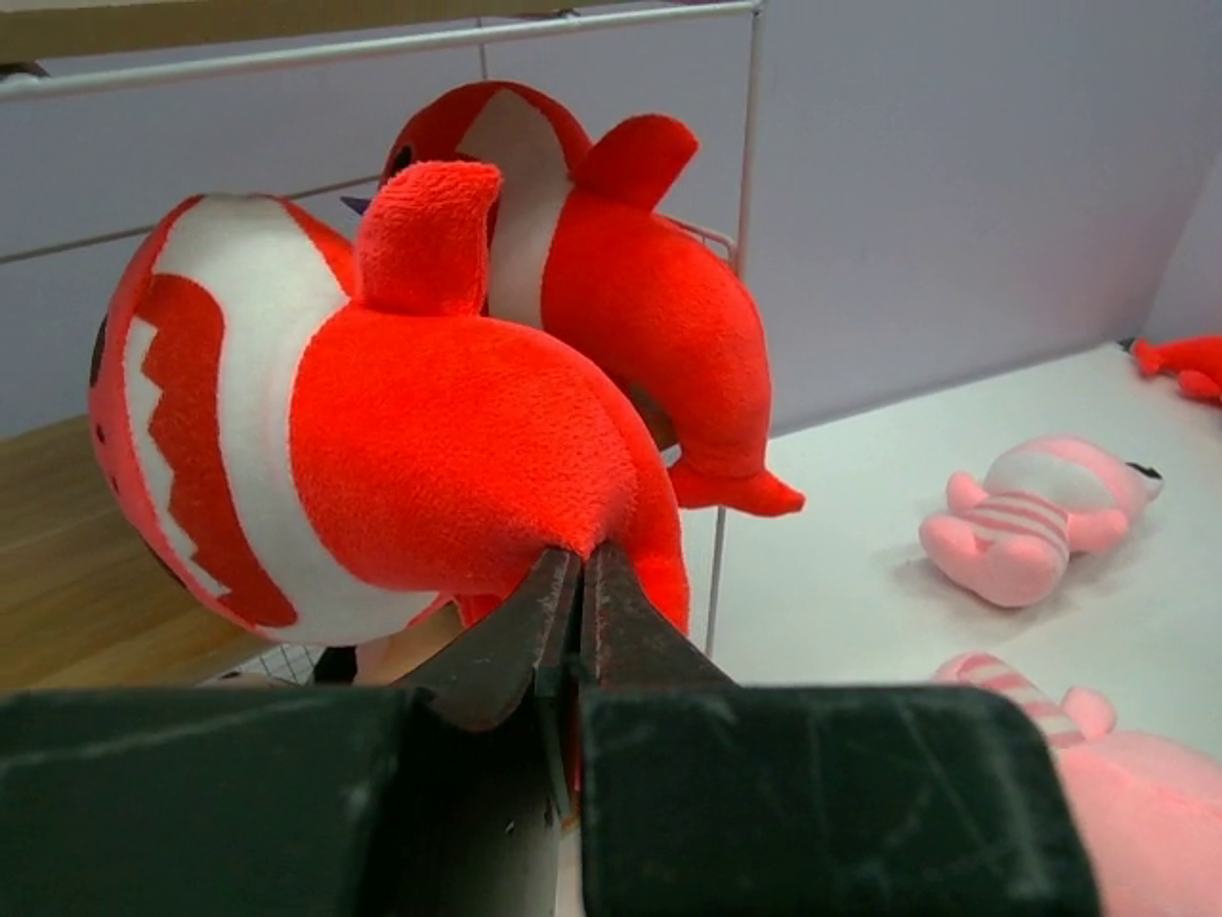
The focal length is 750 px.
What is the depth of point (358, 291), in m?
0.162
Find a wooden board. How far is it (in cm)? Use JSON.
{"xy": [96, 616], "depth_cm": 24.2}
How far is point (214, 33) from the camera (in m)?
0.159
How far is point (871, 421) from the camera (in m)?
0.757
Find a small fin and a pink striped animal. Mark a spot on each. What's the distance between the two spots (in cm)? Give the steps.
Small fin: at (646, 151), depth ≈ 26.3 cm
Pink striped animal: at (1058, 497), depth ≈ 54.9 cm
Offset across the image ≈ 34.4 cm
Depth offset = 54.9 - 26.3 = 28.6 cm
Distance = √(offset across the image² + depth offset²) = √(34.4² + 28.6²) = 44.7 cm
